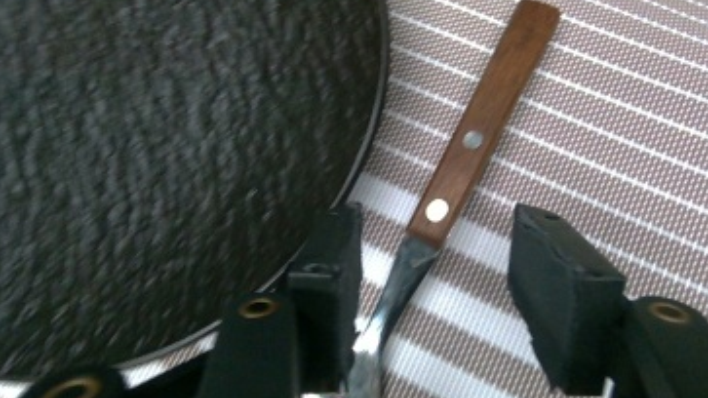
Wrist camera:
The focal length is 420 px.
Q: Measuring x from the photo's centre, increasing to the left, is the riveted wooden handle's horizontal error positive or negative?
A: negative
Q: Rotating the image by a full turn, which half holds the riveted wooden handle, left or right?
A: right
Q: To make the centring error on the striped placemat at (656, 145) worse, should the camera be rotated right or left?
A: left
Q: Is the dark speckled plate at (184, 82)'s pixel x-coordinate less than half the image width?
A: yes
